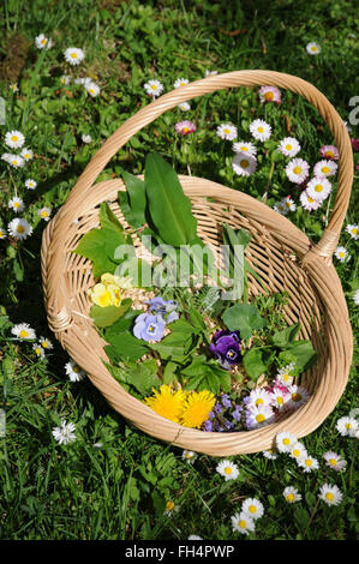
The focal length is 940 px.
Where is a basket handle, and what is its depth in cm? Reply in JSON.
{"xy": [233, 83], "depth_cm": 93.1}
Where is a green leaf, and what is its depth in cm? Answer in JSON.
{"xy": [168, 203], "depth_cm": 100.0}
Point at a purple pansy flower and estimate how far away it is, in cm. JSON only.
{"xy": [226, 348], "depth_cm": 99.5}
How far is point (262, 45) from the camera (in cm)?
129.8
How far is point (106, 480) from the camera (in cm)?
89.8
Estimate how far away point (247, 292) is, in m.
1.045
